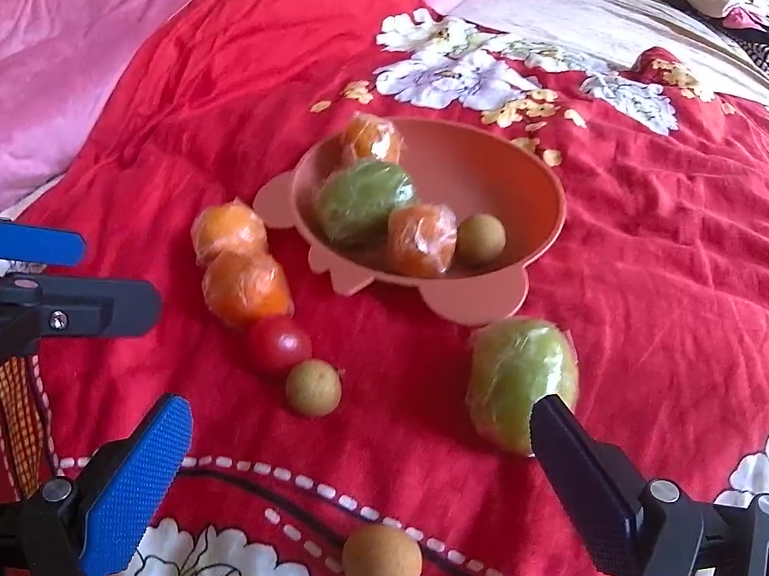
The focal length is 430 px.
<question>Which direction, left or right, would you tug the pink bowl at (543,184) to get it farther from the middle of the image?</question>
<answer>right</answer>
<question>A person faces the camera. To push the small brown fruit at (314,388) toward the wrapped green fruit at (518,381), which way should they slide it, their left or right?</question>
<answer>left</answer>
<question>If the wrapped green fruit at (518,381) tows the small brown fruit at (314,388) behind it, which way is the pair heading in the image, right or left?</question>
<answer>right</answer>
<question>Should a rope on the pink bowl at (543,184) be pulled leftwards to centre it in the frame?</question>
<answer>yes</answer>
